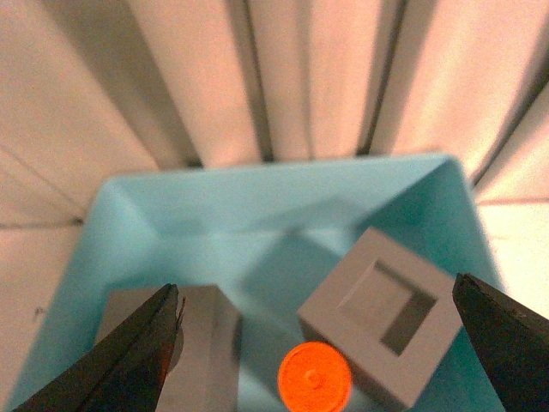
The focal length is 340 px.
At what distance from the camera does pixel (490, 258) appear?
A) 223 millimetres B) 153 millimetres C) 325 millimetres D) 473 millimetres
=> A) 223 millimetres
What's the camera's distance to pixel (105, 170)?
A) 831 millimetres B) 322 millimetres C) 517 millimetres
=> B) 322 millimetres
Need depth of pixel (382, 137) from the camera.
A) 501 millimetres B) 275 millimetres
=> B) 275 millimetres
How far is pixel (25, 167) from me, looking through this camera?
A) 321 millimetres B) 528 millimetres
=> A) 321 millimetres
